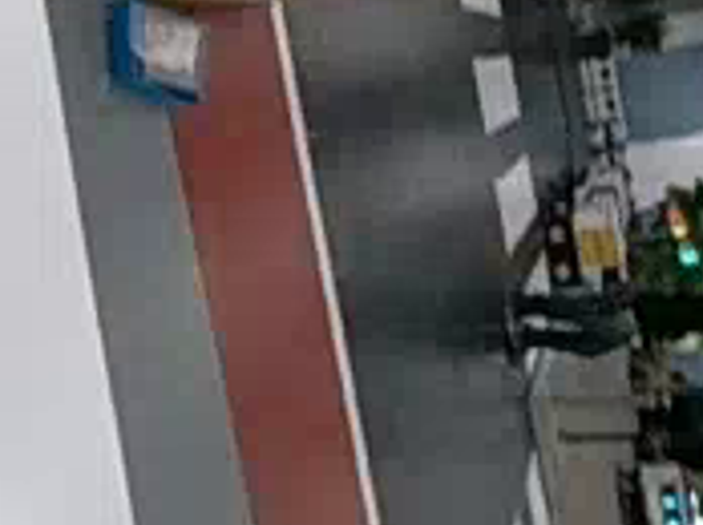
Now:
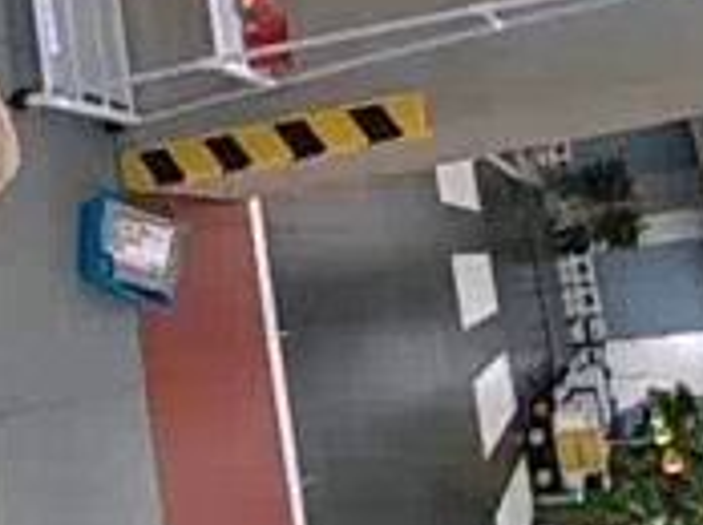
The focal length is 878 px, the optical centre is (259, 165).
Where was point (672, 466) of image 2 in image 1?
[687, 256]
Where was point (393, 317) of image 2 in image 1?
[417, 122]
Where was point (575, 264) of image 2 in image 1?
[597, 69]
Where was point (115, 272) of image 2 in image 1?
[145, 73]
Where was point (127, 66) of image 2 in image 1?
out of view
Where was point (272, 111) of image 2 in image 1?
out of view
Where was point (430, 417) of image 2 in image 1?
[453, 218]
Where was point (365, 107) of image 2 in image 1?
out of view
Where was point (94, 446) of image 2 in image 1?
[140, 237]
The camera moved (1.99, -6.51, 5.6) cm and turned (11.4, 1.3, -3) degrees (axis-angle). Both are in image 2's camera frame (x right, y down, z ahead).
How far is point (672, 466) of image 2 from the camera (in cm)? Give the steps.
In image 1: (687, 256)
Lens distortion: small
With the camera's turn undone = (687, 256) rotated by (-11.4, -1.3, 3) degrees = (671, 460)
Parallax in y = 460 - 466 = -6 px, too small to triangulate
Depth ≈ 818.3 cm
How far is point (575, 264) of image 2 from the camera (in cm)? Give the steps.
In image 1: (597, 69)
Lens distortion: small
With the camera's turn undone = (597, 69) rotated by (-11.4, -1.3, 3) degrees = (574, 261)
Parallax in y = 261 - 264 = -3 px, too small to triangulate
Depth ≈ 1412.6 cm
